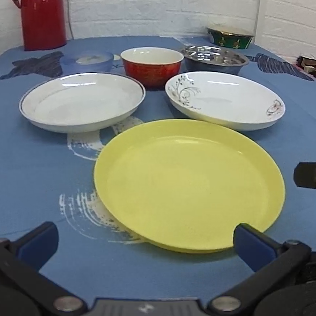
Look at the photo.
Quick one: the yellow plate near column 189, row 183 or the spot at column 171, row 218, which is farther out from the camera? The yellow plate near column 189, row 183 is the farther one.
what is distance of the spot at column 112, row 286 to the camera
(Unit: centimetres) I'd estimate 17.4 cm.
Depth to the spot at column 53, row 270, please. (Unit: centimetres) Around 17.9 cm.
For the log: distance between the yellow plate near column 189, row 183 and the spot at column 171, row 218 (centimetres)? About 4.9 cm, straight-line.
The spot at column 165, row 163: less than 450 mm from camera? Yes.
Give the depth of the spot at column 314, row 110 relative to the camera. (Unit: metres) That's 0.438 m.
